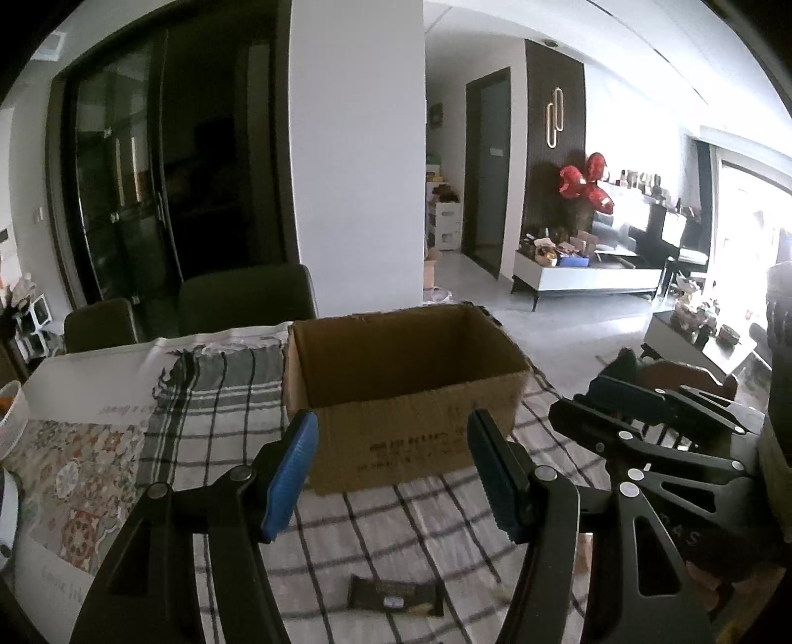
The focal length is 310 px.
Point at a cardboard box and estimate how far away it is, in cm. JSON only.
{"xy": [391, 388], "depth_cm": 42.7}
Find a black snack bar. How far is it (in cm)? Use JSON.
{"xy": [380, 595], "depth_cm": 20.6}
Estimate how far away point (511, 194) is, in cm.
229.4
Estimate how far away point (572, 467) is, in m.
0.322
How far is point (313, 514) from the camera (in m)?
0.292
